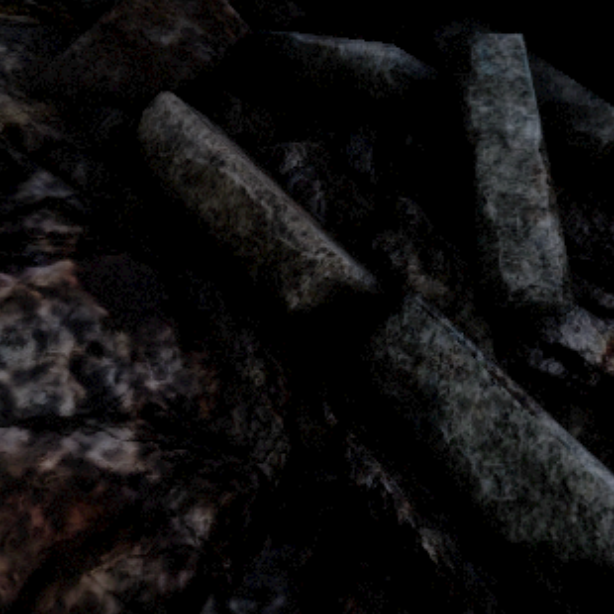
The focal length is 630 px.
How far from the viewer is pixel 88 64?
1.77 meters

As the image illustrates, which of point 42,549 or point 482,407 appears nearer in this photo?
point 42,549

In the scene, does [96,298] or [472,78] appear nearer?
[96,298]

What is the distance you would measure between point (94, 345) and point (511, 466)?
74 cm

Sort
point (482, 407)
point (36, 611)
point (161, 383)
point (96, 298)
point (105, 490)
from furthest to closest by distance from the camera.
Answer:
point (96, 298) → point (161, 383) → point (482, 407) → point (105, 490) → point (36, 611)

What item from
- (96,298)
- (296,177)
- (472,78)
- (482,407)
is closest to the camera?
(482,407)

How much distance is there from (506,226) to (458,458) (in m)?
0.51

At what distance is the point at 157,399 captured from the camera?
3.78ft

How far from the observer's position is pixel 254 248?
1273 millimetres

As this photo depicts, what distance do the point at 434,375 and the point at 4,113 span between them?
1.29 m

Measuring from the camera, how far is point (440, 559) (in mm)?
1091

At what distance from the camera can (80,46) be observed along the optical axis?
1760 millimetres

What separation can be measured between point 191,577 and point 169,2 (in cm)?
148

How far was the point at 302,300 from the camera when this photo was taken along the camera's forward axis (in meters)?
1.20

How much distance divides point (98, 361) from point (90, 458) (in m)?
0.19

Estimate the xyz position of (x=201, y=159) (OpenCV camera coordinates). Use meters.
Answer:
(-0.24, -0.34, 1.39)

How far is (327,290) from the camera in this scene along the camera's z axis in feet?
3.99

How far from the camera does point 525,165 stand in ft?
4.52

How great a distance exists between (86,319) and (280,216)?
0.41 metres

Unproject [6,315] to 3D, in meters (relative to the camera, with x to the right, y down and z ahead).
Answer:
(-0.53, 0.01, 1.15)

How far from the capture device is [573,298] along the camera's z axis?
4.31 feet

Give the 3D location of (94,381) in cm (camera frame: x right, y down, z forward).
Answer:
(-36, 11, 113)

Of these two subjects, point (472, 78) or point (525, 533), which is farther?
point (472, 78)
